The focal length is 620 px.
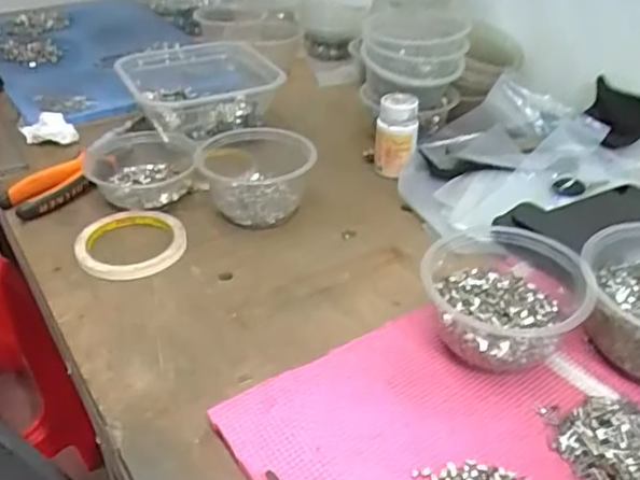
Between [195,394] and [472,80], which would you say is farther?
[472,80]

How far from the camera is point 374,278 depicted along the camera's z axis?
1.754 ft

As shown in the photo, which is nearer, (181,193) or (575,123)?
(181,193)

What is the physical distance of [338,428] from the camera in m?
0.395

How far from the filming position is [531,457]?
0.383 m

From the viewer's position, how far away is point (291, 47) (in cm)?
90.3

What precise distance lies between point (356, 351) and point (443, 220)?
20.0 centimetres

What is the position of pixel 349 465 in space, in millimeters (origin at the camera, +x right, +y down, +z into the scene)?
(18, 138, 377)

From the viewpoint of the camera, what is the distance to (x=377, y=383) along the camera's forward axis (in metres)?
0.428

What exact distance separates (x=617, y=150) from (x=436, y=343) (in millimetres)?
372

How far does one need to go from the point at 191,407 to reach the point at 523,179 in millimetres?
415

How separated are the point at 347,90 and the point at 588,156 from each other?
34.6 cm

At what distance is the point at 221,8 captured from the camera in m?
1.120

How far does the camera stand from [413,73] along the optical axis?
26.53 inches

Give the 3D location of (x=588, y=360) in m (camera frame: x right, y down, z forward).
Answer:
(0.196, 0.087, 0.449)

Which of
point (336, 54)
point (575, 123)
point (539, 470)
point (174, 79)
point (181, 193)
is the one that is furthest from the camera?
point (336, 54)

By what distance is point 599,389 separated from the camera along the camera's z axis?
433mm

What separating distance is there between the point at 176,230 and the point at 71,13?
733 mm

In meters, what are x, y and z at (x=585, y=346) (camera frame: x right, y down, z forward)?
(0.197, 0.079, 0.458)

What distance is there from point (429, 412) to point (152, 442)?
184mm

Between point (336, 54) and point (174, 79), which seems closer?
point (174, 79)

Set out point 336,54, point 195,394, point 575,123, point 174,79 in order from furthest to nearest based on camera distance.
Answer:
point 336,54 > point 174,79 > point 575,123 > point 195,394

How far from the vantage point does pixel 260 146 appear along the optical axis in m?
0.668
